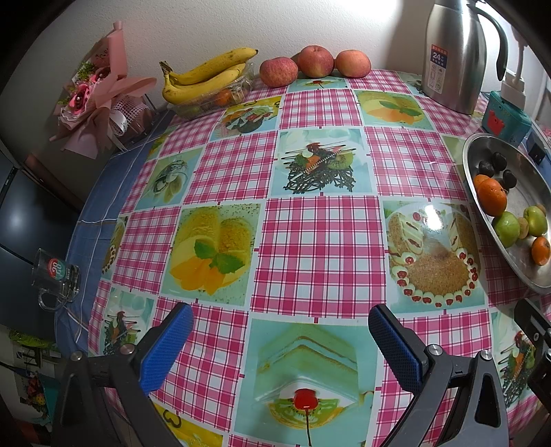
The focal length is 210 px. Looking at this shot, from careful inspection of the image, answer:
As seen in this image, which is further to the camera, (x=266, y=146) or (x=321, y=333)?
(x=266, y=146)

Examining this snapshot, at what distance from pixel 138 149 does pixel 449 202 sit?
0.623 meters

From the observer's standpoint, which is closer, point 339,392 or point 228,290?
point 339,392

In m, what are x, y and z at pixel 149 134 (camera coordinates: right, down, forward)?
(-0.341, -0.284, 0.427)

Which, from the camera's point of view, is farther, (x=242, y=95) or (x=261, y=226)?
(x=242, y=95)

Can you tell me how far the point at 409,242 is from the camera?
0.178 meters

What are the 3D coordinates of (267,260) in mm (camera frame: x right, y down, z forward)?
(-11, 18, 207)

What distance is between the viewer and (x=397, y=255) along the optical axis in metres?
0.177

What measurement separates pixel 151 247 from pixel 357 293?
0.264 metres

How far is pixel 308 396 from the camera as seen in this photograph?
0.141 m

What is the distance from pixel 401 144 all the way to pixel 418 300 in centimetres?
19.6

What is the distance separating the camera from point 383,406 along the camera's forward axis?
0.120 meters

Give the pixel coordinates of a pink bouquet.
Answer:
(100, 89)

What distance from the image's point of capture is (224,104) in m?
0.352

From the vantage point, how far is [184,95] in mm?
320

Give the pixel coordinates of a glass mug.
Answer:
[56,275]

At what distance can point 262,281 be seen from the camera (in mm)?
199

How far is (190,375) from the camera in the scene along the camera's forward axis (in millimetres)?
167

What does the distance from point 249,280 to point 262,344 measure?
63mm
